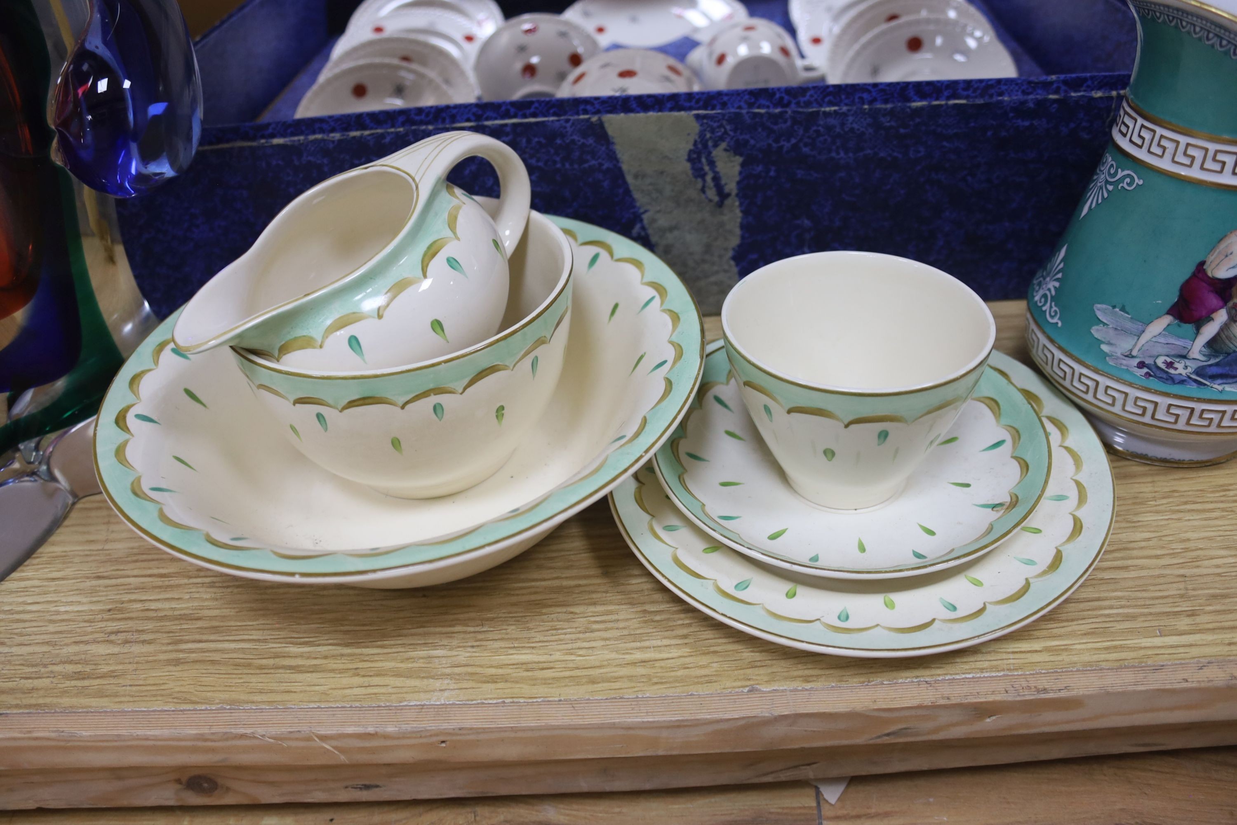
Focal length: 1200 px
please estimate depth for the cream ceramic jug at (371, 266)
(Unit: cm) 38.1
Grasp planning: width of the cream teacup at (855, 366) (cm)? 9.4
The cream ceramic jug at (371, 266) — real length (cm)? 12.5
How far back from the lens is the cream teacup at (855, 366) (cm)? 47.1
